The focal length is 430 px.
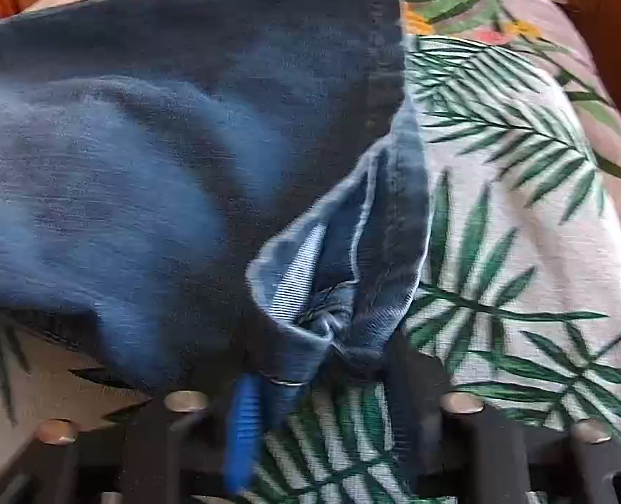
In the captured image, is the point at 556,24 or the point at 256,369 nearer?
the point at 256,369

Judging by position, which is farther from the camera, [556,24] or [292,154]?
[556,24]

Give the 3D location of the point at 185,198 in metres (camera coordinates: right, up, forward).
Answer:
(-0.044, 0.018, 0.149)

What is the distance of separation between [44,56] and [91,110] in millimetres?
91

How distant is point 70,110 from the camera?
16.2 centimetres

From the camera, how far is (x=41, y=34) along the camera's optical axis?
20.0cm

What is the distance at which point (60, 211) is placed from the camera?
0.137 meters

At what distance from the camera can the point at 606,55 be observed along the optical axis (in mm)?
1176

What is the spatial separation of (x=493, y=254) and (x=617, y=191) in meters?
0.500

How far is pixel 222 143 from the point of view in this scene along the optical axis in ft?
0.527

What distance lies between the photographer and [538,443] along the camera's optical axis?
6.8cm

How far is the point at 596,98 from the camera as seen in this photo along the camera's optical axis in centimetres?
62.1

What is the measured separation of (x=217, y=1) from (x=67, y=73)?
91mm

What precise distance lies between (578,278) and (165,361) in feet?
0.460

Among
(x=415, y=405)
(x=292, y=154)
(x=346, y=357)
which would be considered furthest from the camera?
(x=292, y=154)

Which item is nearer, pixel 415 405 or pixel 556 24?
pixel 415 405

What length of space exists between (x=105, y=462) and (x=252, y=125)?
136mm

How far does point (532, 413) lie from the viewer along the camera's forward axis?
113 mm

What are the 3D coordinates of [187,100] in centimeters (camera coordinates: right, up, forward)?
(-5.2, 6.3, 17.0)

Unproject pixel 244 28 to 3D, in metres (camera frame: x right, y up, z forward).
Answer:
(-0.033, 0.109, 0.194)

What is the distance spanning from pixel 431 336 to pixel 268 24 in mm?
161

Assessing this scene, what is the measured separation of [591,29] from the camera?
4.073ft

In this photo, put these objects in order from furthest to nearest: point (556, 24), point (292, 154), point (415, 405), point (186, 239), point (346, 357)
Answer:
point (556, 24) > point (292, 154) > point (186, 239) > point (346, 357) > point (415, 405)
